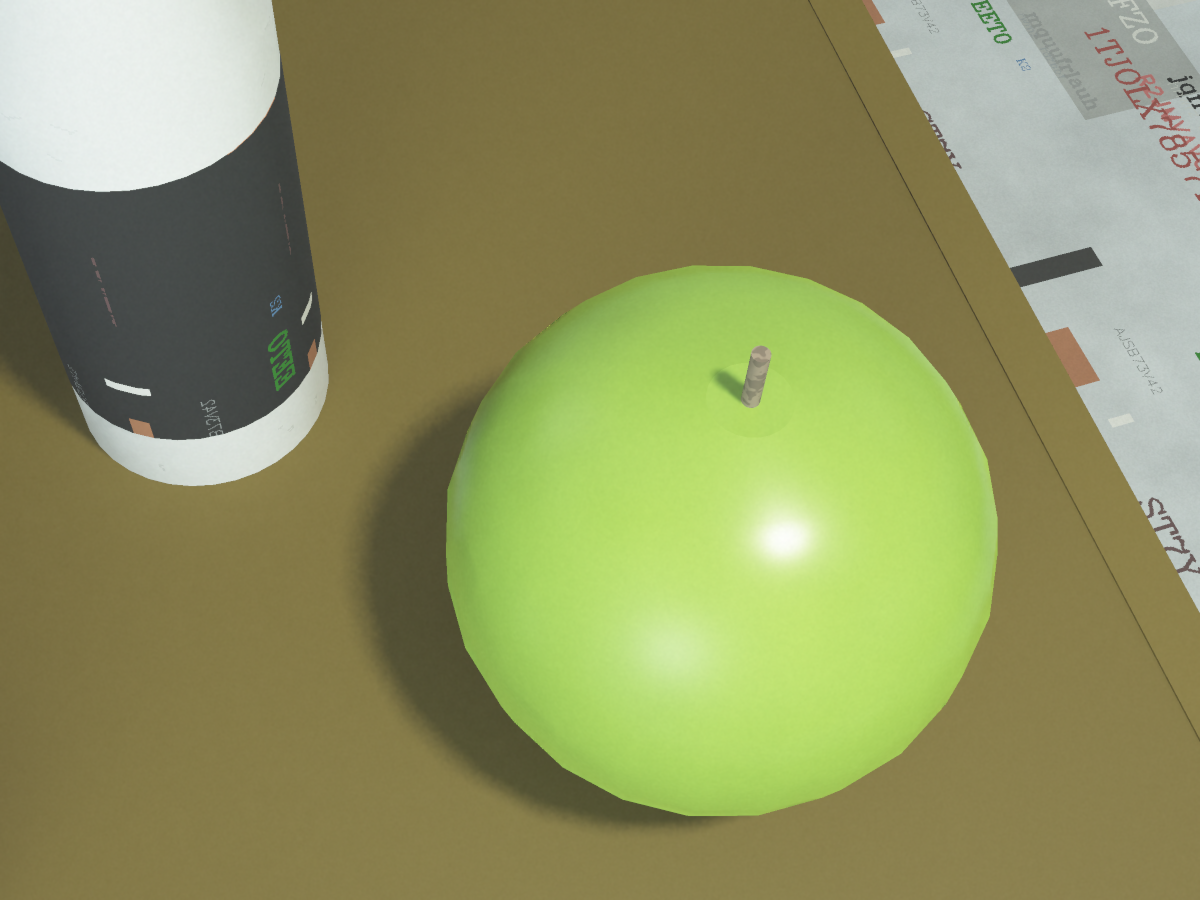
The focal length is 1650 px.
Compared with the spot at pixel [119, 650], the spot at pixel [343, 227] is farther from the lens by 4.8 centimeters.
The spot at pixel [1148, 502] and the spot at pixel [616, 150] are 29.1 centimeters apart.
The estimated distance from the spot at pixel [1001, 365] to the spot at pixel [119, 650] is 16.4 centimeters.
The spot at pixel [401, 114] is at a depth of 33.1 centimeters.
